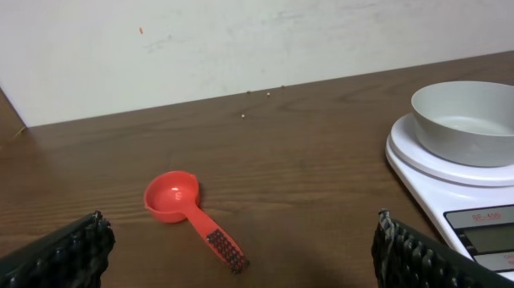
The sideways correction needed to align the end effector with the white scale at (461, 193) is 209 mm to the right.
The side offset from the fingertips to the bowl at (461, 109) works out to 261 mm to the right.
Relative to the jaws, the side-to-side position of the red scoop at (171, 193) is 91 mm to the left.
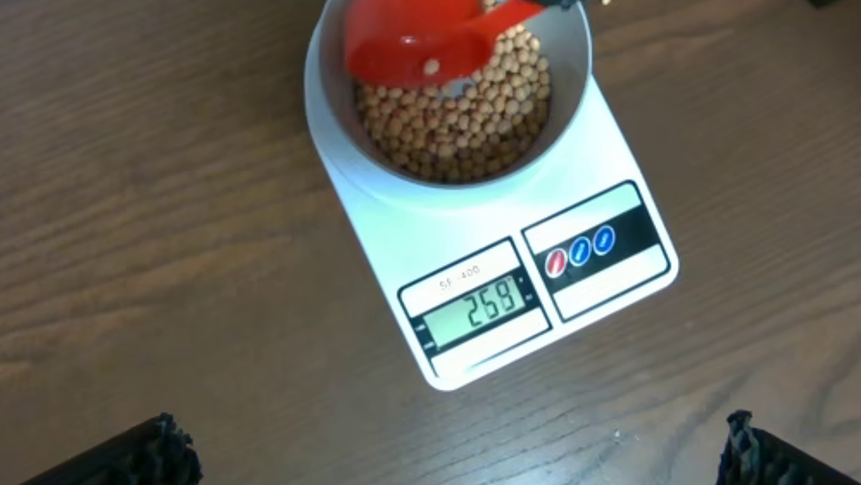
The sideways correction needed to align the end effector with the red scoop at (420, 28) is 16 mm to the left.
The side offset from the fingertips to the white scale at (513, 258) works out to 27 mm to the right.
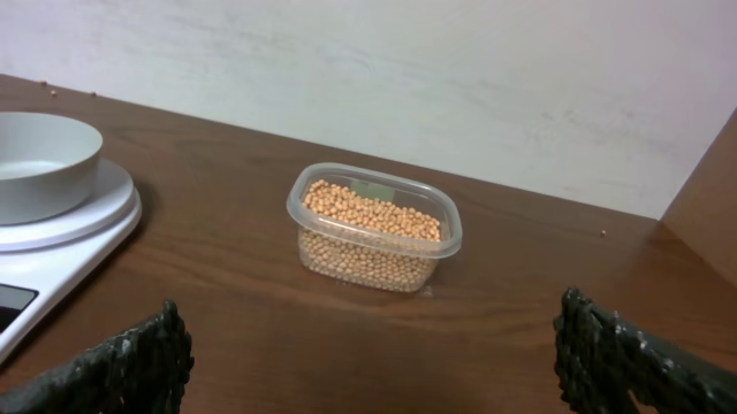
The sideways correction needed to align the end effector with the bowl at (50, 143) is 283 mm to the left.
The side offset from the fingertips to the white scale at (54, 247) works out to 239 mm to the left.
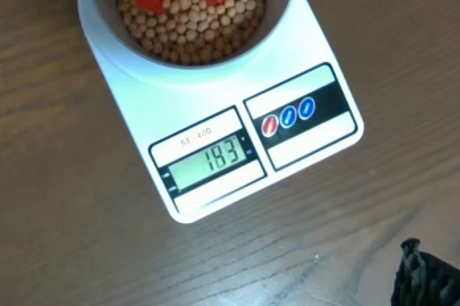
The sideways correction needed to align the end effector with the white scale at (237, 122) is 27 mm to the right.
